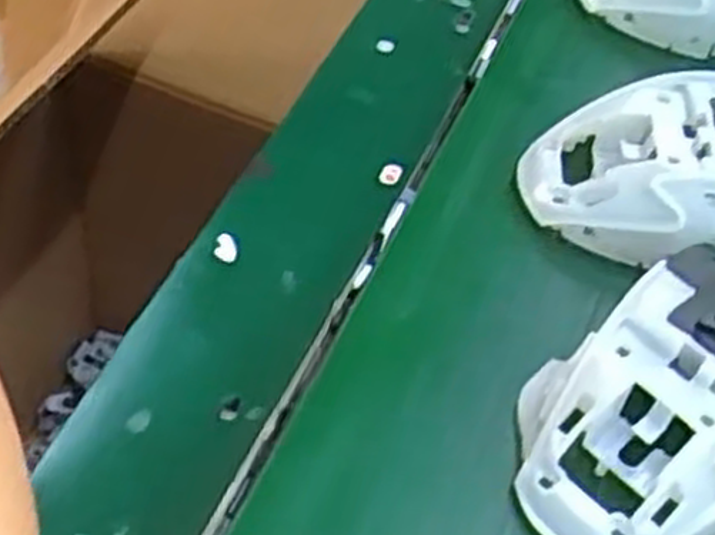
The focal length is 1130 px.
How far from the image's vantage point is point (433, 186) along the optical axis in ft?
1.26

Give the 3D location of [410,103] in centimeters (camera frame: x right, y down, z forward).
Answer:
(1.8, -5.7, 39.0)

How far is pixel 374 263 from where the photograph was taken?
0.36 m

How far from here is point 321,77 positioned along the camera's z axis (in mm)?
410

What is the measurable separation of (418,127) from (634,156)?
0.238 feet

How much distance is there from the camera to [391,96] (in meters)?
0.40

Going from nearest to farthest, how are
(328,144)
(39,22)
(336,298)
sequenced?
(336,298), (328,144), (39,22)

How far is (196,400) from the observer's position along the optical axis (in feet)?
1.03

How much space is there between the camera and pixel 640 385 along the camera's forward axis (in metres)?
0.30

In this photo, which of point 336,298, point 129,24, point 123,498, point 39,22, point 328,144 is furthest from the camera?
point 39,22

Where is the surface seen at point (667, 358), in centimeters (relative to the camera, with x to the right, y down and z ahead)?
(8.4, 2.5, 30.2)

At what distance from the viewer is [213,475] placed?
29.9 cm

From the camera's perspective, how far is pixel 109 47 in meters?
0.92

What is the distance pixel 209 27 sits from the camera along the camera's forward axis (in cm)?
88.5

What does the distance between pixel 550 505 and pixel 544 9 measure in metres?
0.22

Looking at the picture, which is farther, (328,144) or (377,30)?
(377,30)

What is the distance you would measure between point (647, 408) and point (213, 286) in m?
0.13

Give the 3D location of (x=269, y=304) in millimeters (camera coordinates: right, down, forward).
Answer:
(-26, 11, 339)

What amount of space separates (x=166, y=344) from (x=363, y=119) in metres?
0.11

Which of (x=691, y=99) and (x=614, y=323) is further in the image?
(x=691, y=99)

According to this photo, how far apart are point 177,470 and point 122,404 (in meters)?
0.03

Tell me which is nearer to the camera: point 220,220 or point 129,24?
point 220,220
